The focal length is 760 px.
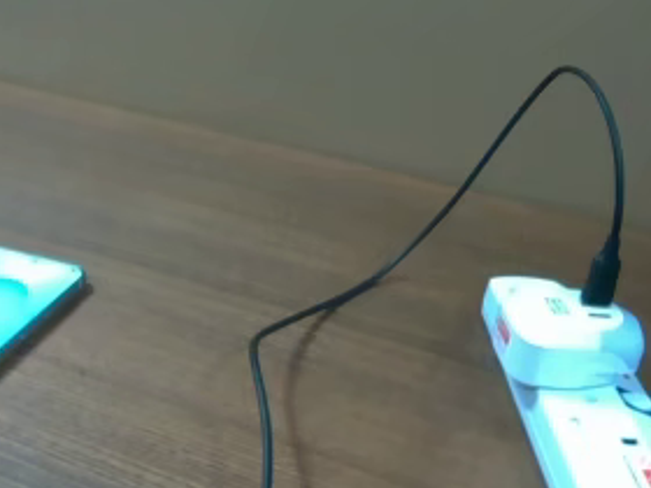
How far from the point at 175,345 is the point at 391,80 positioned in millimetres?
306

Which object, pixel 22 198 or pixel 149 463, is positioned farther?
pixel 22 198

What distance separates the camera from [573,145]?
0.59 m

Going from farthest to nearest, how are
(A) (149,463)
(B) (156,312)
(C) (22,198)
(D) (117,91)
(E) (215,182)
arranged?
(D) (117,91) > (E) (215,182) > (C) (22,198) > (B) (156,312) > (A) (149,463)

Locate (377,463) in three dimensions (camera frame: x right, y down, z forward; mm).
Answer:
(24, 100, 357)

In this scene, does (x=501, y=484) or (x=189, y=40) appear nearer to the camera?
(x=501, y=484)

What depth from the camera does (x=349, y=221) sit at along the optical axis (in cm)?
55.8

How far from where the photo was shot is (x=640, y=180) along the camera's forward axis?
0.59 metres

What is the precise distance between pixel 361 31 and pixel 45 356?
355 millimetres

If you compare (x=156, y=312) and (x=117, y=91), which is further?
(x=117, y=91)

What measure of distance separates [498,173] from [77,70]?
39.6 centimetres

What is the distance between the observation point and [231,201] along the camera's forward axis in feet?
1.86

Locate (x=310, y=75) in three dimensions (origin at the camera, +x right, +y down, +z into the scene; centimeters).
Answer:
(-1.3, -14.3, 63.0)

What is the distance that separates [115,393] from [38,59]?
1.455ft

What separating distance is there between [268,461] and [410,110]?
13.93 inches

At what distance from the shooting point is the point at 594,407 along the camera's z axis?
1.207 ft

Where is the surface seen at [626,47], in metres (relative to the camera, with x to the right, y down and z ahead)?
(0.224, -0.146, 0.548)

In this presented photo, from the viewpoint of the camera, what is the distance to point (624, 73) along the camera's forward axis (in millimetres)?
557

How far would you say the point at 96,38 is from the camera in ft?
2.21

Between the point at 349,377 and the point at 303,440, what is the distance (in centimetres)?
5.3

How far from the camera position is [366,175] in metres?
0.63

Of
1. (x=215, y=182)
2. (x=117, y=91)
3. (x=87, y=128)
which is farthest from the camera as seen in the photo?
(x=117, y=91)

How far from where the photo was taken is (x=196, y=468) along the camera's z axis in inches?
13.45
